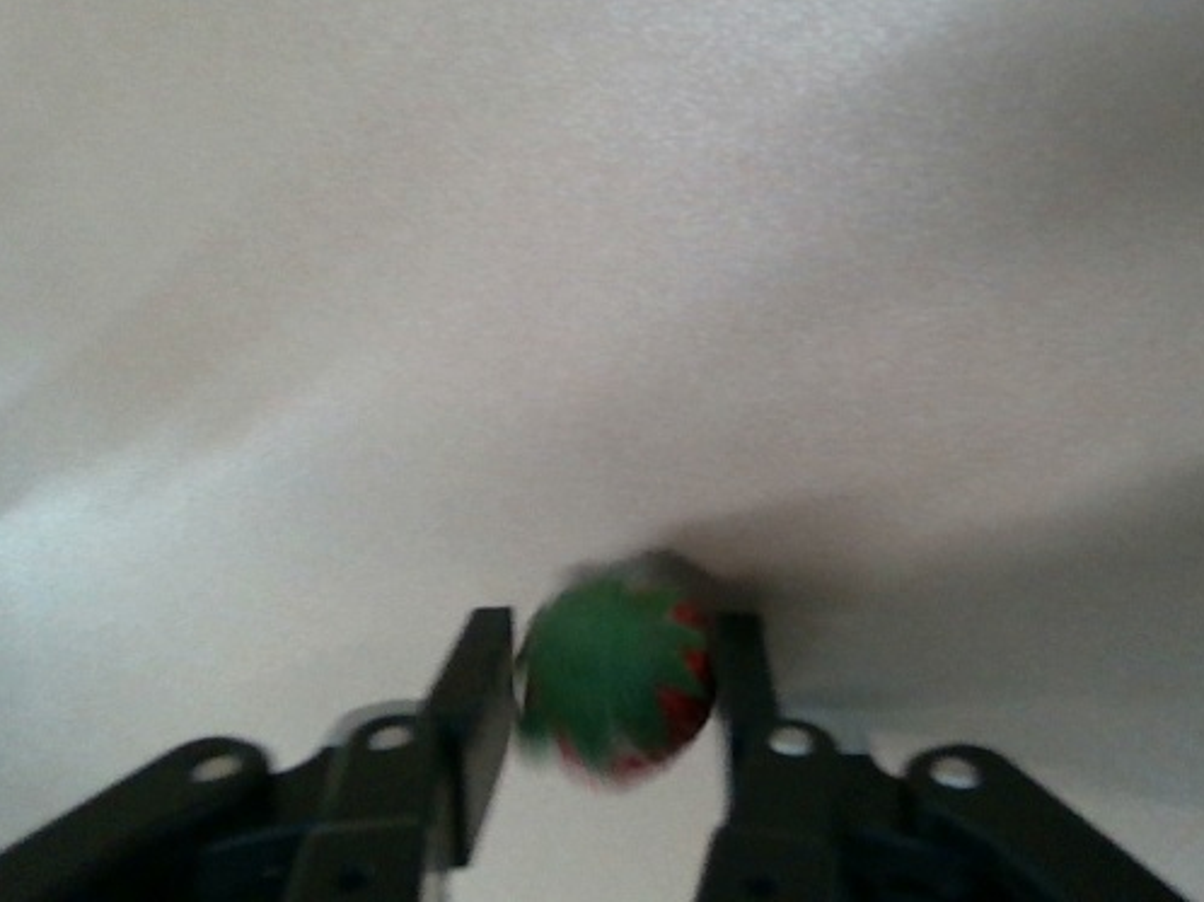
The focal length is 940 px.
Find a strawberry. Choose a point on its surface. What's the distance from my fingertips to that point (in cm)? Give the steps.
Where the fingertips would meet: at (621, 666), depth ≈ 16.4 cm
Strawberry: at (612, 678), depth ≈ 13.2 cm
Ahead = object depth - fingertip depth = 13.2 - 16.4 = -3.2 cm
Right of the fingertips ≈ 0.1 cm
Down from the fingertips ≈ -1.0 cm
Straight-line distance = √(ahead² + right² + down²) = √((-3.2)² + 0.1² + (-1.0)²) = 3.4 cm
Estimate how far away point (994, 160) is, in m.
0.117
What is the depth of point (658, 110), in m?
0.134
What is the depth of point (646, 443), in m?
0.152
